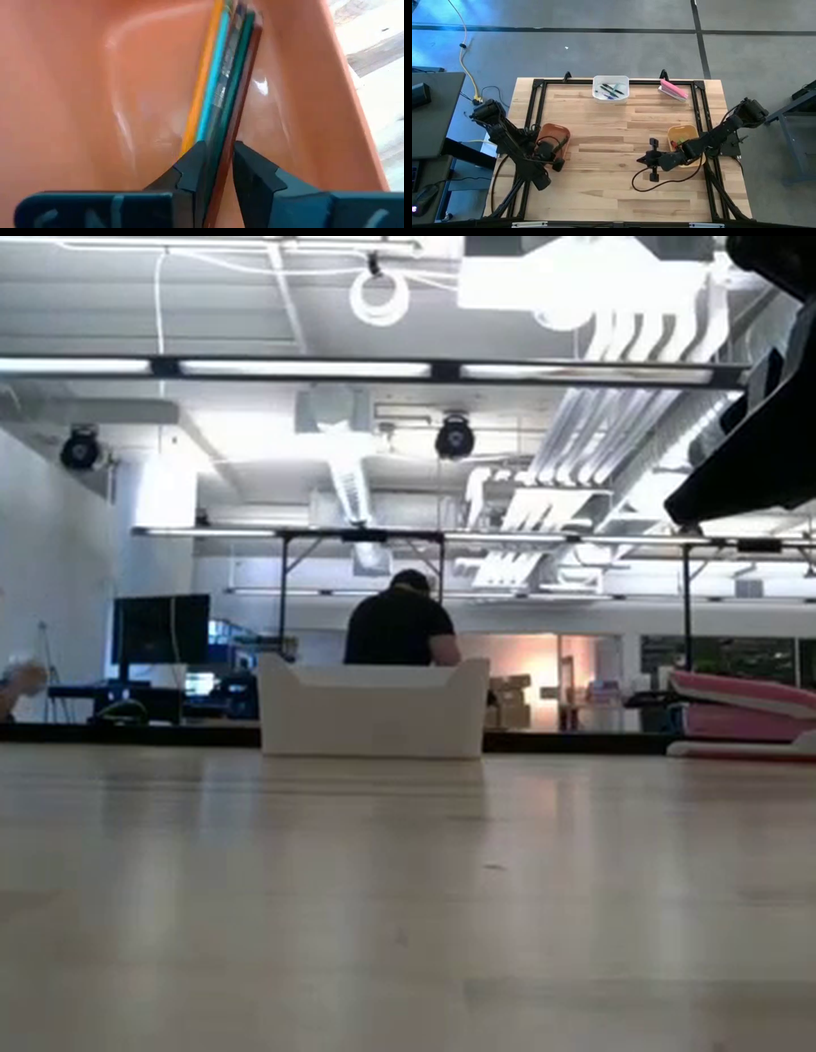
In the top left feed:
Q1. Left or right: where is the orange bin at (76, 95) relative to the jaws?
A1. Looks like left.

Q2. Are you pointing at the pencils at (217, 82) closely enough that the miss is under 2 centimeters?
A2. No

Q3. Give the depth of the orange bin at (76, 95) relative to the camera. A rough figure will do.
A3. 13 centimeters.

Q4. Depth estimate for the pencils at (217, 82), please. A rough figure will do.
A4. Depth: 12 centimeters.

